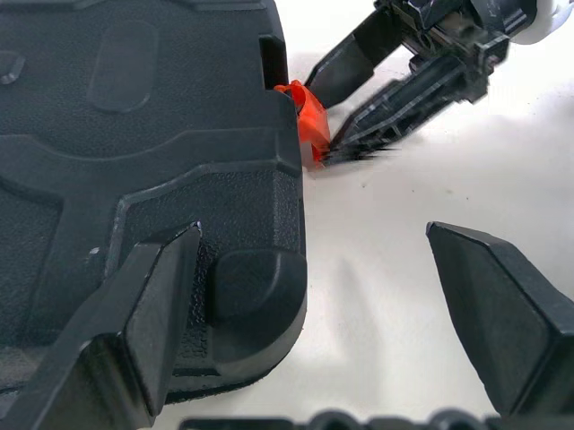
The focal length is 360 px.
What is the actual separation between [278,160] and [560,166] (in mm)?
172

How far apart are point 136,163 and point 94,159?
15mm

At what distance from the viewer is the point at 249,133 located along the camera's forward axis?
131mm

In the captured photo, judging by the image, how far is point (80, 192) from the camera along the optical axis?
0.111m

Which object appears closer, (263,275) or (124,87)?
(263,275)

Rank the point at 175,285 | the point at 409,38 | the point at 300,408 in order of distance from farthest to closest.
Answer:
the point at 409,38
the point at 300,408
the point at 175,285

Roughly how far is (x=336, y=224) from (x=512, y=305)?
0.102m

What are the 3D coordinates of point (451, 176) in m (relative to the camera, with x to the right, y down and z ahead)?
(0.087, -0.021, 0.187)

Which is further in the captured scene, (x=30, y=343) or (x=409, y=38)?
(x=409, y=38)

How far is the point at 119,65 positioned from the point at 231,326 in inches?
4.72

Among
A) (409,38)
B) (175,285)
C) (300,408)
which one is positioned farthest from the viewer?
(409,38)

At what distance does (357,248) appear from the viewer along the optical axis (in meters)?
0.162

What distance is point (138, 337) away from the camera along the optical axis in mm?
64

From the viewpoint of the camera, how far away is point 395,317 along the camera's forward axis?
147 millimetres

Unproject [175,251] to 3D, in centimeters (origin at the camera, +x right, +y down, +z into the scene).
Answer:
(-2.7, 0.8, 8.4)

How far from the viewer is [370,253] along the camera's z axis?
0.530 ft

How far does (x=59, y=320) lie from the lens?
9.4 centimetres

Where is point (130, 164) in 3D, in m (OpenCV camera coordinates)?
(-0.052, -0.017, 0.117)

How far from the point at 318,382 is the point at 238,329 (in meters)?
0.053

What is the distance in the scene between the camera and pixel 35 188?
0.113 metres

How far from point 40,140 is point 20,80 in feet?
0.139

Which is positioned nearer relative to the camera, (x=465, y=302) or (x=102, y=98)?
(x=465, y=302)

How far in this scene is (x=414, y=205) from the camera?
0.175 meters
